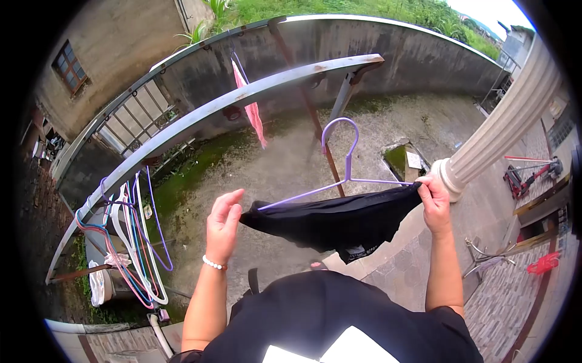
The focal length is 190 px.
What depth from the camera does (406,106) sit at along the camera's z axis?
208.1 centimetres

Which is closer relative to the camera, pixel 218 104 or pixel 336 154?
pixel 218 104

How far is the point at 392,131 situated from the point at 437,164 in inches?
27.87

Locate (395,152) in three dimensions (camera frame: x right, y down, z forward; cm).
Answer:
(104.1, -43.4, 182.9)

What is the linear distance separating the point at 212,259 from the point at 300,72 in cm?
35.4

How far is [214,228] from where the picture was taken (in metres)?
0.304

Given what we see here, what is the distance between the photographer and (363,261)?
131.1 centimetres

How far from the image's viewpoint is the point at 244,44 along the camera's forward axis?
3.492 ft

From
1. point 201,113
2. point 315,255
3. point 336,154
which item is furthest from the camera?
point 336,154

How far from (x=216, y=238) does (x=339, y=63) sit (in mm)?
381

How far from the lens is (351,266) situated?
4.275 feet

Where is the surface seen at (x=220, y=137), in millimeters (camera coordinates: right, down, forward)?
(-863, -591, 1834)

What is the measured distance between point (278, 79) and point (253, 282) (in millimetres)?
418

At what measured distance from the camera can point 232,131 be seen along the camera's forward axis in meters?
1.868

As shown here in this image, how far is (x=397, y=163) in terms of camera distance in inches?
69.56

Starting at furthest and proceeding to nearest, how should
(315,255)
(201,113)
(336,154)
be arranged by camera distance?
(336,154)
(315,255)
(201,113)

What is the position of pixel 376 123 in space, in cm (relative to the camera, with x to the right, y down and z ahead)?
(90.4, -81.9, 198.9)

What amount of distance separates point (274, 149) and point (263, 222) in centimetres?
150.6

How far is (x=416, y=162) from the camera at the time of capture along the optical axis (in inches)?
70.03

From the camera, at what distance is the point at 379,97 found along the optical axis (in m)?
2.099

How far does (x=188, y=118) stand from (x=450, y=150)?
9.553ft

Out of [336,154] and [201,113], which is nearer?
[201,113]
